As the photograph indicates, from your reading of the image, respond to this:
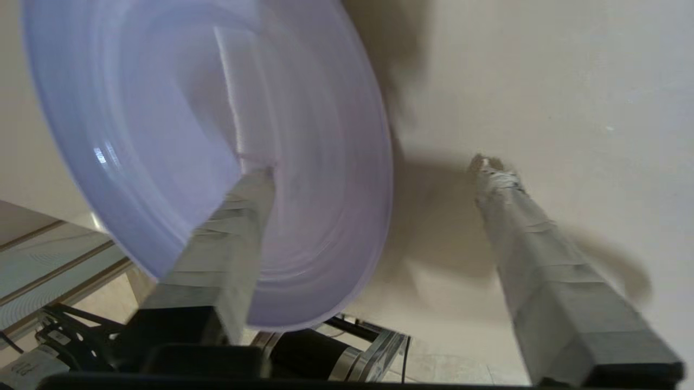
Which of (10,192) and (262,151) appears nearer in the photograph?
(262,151)

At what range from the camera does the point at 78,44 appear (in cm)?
16.9

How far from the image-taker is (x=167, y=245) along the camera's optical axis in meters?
0.203

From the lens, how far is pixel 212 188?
0.200 meters

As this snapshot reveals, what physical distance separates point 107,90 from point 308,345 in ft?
1.415

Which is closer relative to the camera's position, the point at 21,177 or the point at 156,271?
the point at 156,271

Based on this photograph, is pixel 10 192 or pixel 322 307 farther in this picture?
pixel 10 192

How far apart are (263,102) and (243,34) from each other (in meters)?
0.031

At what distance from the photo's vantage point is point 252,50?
161mm

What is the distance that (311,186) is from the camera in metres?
0.175

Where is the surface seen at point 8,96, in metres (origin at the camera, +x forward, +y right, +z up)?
(0.223, -0.222, 0.066)

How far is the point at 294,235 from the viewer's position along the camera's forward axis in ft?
0.612

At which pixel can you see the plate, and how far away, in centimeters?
(162, 136), 19.5 centimeters

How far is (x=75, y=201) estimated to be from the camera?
24.7 cm

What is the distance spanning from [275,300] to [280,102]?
0.101 metres

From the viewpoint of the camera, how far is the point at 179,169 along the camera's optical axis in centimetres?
19.9

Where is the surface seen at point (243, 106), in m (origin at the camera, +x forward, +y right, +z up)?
(0.179, -0.055, 0.047)
